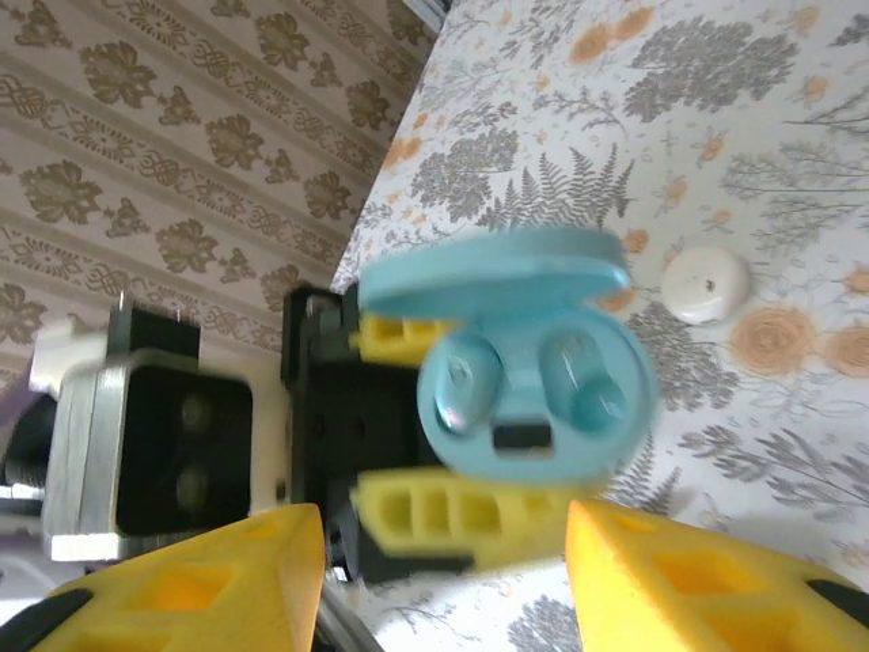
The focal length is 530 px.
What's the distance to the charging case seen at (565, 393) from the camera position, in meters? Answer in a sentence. From the viewpoint of this photo, the charging case seen at (565, 393) is 0.121 m away.
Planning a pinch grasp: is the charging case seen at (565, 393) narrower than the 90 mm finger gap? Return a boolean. True
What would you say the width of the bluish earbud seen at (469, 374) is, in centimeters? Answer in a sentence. The span of the bluish earbud seen at (469, 374) from edge to edge is 1.5 cm.
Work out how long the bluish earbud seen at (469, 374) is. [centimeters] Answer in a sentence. The object referred to as the bluish earbud seen at (469, 374) is roughly 2.3 cm long.
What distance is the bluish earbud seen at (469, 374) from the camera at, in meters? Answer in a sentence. The distance from the camera to the bluish earbud seen at (469, 374) is 0.126 m.
